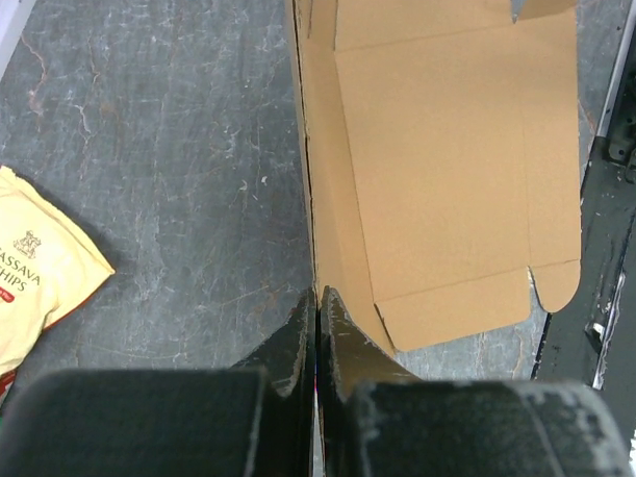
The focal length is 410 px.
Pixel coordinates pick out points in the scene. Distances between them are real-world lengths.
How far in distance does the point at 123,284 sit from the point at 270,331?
0.579 ft

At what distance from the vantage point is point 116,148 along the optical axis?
0.487m

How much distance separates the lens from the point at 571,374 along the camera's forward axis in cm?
43.5

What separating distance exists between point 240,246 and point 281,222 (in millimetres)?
54

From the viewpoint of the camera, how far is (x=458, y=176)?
0.420 metres

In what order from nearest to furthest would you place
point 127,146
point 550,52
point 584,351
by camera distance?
point 550,52, point 584,351, point 127,146

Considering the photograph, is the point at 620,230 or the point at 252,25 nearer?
the point at 620,230

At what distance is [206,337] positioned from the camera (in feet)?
1.493

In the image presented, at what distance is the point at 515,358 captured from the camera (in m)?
0.440

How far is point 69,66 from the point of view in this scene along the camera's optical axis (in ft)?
1.650

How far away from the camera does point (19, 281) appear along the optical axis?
449 millimetres

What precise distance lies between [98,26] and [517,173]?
52.8 cm

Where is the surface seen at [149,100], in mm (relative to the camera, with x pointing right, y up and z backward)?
(-203, 166, -494)

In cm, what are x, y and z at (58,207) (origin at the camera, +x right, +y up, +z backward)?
(-30.4, 3.6, -48.0)

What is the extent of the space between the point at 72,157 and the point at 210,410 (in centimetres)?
54.8

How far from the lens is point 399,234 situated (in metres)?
0.423

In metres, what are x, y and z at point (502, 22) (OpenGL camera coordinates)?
(0.177, 0.208, -0.389)

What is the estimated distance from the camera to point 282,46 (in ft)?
1.630

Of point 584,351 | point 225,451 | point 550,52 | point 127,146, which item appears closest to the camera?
point 225,451

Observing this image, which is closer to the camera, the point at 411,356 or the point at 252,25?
the point at 411,356

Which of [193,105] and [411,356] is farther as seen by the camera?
[193,105]

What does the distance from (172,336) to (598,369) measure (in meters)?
0.469

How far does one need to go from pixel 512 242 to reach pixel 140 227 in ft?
1.376
